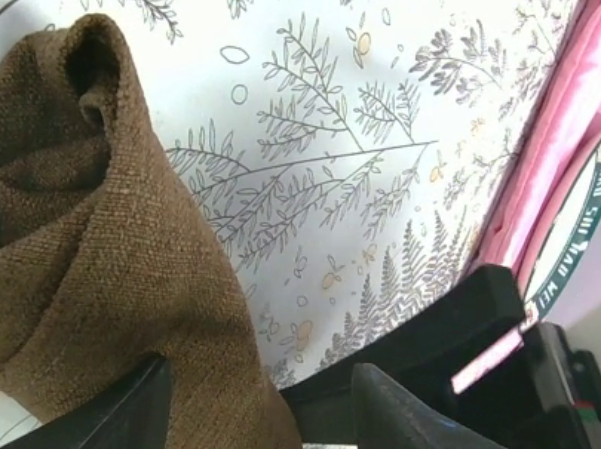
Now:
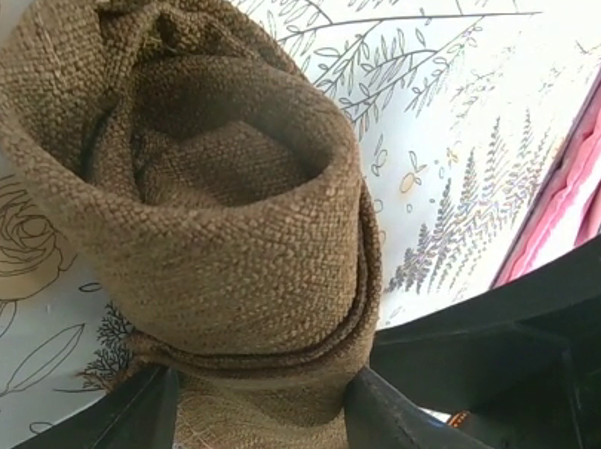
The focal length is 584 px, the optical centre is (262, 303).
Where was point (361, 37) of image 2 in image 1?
[275, 178]
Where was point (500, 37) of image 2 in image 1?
[401, 163]
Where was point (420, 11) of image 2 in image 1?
[325, 153]
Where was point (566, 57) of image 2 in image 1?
[467, 170]
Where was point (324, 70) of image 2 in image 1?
[245, 204]
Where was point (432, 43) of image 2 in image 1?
[338, 174]
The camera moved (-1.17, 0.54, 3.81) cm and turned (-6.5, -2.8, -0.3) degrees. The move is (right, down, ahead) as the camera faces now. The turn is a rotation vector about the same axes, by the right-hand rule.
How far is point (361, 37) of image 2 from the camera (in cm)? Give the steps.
Match in image 1: (275, 178)
Lens distortion: small
Without the rotation = (275, 178) rotated by (6.5, 2.8, 0.3) degrees = (305, 106)
Shift in y = 106 - 37 = 69 px
Pixels from centre = 106 - 303 = -197 px
Depth = (focal length · move down - pixels from centre · move ahead) / shift = (584 · 0.54 - (-197) · 3.81) / 69 = (315.36 - (-750.57)) / 69 = 1065.93 / 69 = 15.4 cm
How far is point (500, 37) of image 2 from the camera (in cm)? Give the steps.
Match in image 1: (401, 163)
Lens distortion: small
Without the rotation = (401, 163) rotated by (6.5, 2.8, 0.3) degrees = (438, 89)
Shift in x = 438 - 500 = -62 px
Pixels from centre = 438 - 262 = 176 px
Depth = (focal length · move right - pixels from centre · move ahead) / shift = (584 · (-1.17) - 176 · 3.81) / (-62) = (-683.28 - 670.56) / (-62) = -1353.84 / (-62) = 21.8 cm
